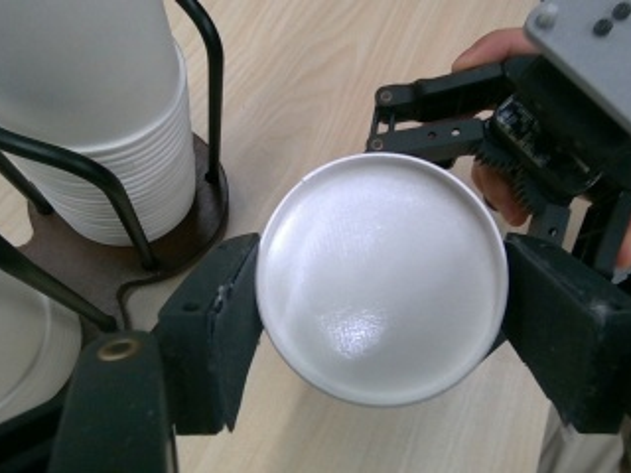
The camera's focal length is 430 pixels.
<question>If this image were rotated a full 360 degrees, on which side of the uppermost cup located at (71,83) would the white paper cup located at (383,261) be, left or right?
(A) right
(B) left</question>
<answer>A</answer>
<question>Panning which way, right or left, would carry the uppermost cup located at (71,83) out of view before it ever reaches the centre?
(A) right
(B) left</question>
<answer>A</answer>
